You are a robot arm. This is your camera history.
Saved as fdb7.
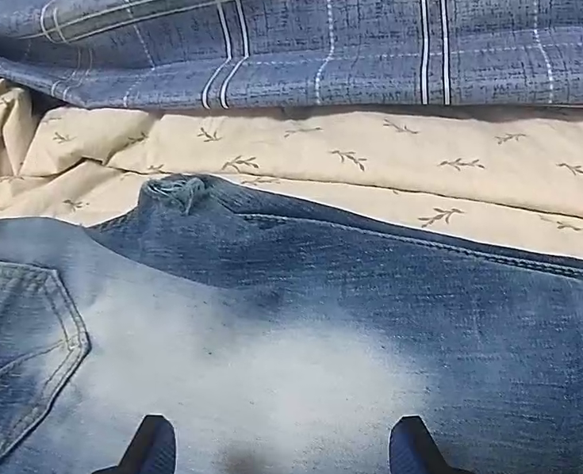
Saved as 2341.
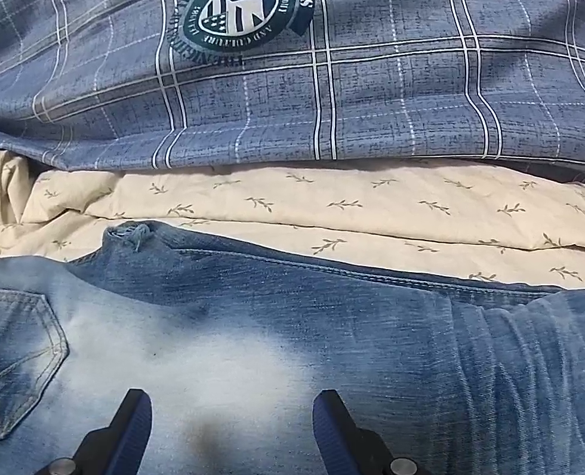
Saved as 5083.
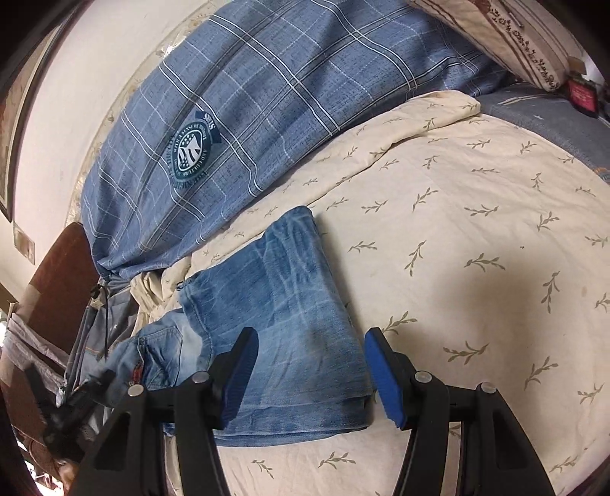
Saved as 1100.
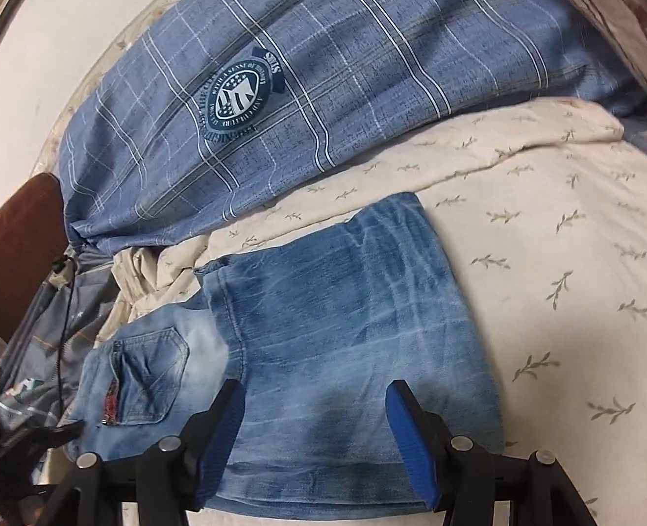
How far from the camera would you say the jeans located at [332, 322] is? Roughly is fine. 188 millimetres.
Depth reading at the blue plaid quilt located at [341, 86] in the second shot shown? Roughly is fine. 349 millimetres.
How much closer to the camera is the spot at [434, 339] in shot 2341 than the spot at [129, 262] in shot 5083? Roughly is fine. 321 millimetres.
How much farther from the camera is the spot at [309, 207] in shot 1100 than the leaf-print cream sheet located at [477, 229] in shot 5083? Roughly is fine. 213 millimetres.
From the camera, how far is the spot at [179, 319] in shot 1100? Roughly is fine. 280 millimetres.
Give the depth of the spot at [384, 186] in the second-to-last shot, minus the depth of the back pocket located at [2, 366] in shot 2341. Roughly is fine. 61 millimetres.
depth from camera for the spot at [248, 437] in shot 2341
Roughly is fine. 141 millimetres.
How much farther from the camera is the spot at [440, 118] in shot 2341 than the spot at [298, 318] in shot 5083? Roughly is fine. 139 millimetres.
